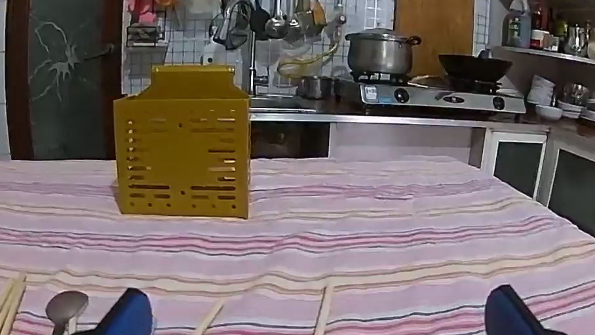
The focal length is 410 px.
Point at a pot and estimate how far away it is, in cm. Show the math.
Location: (374, 52)
Edge pixels: (348, 49), (412, 52)
Apparent span = √((412 - 348)² + (52 - 49)²) = 64 px
Real span ≈ 23.6 cm
Distance from the camera = focal length × real span / apparent span = 410 × 23.6 / 64 = 151.2 cm
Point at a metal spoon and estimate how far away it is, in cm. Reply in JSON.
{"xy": [69, 303], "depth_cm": 24.8}
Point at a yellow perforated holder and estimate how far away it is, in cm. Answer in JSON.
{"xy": [181, 134], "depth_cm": 41.4}
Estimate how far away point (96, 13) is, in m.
1.505
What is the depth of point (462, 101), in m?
1.393
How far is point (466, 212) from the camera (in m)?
0.458
